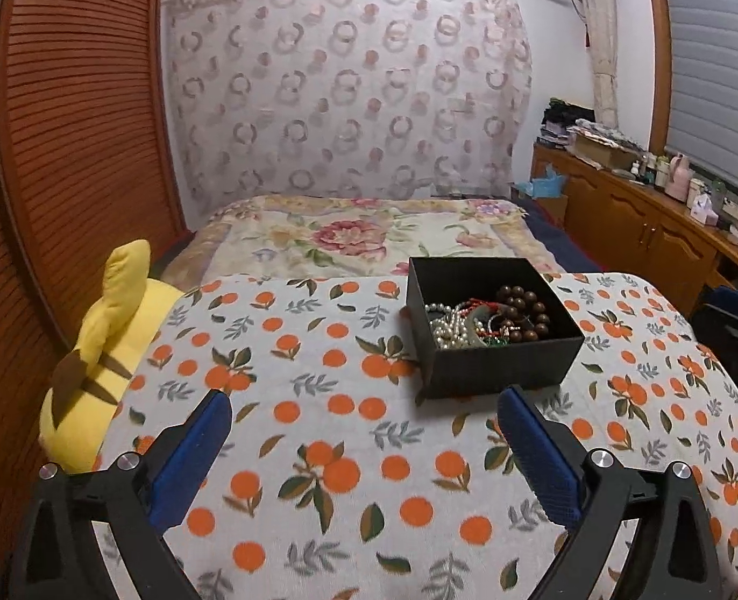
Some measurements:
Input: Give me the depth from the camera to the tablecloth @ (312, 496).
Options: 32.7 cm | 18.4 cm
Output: 18.4 cm
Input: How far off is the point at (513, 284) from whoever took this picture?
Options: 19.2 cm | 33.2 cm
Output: 33.2 cm
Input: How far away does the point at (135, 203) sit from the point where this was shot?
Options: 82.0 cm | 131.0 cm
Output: 82.0 cm
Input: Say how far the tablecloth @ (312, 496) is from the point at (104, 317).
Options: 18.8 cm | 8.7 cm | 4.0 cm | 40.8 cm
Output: 40.8 cm
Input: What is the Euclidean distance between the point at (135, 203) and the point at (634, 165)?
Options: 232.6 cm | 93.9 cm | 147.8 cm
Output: 232.6 cm
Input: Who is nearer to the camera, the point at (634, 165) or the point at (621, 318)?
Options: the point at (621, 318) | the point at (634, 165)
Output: the point at (621, 318)
